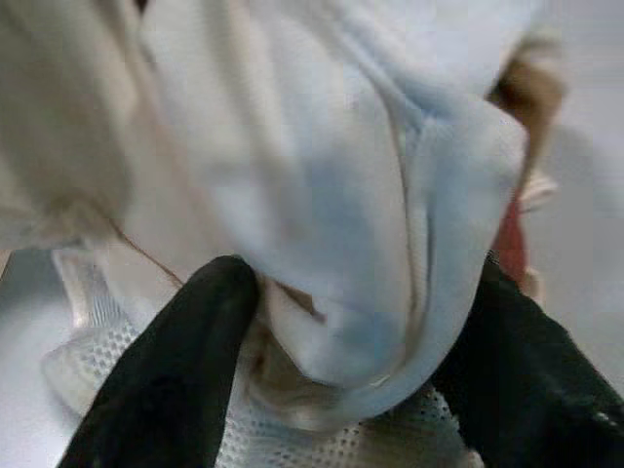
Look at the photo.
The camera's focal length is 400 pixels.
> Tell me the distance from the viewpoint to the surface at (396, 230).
about 6.3 centimetres
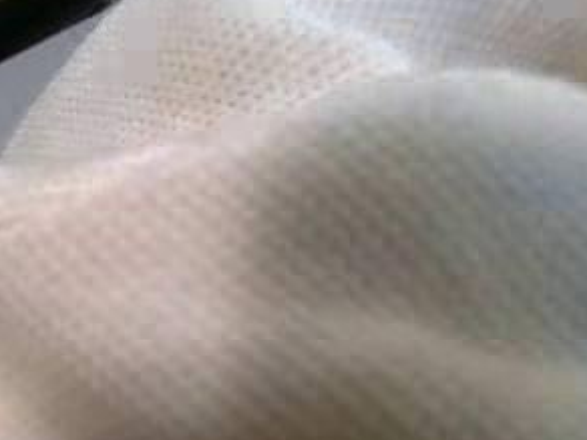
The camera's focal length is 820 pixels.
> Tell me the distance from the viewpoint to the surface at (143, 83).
about 6.5 centimetres
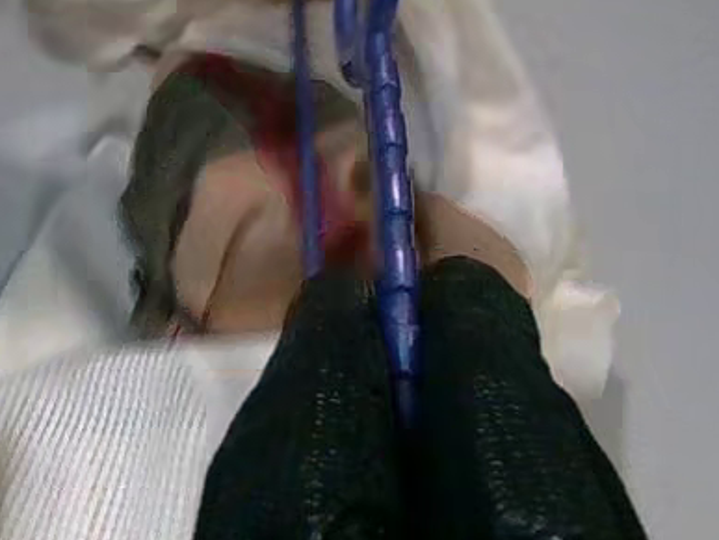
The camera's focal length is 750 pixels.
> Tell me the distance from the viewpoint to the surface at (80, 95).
about 30.4 centimetres
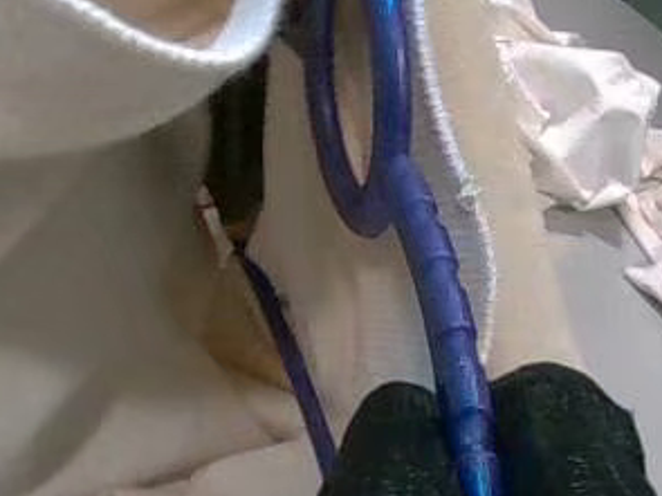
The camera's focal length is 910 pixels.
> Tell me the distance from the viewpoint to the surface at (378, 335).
about 12.1 centimetres
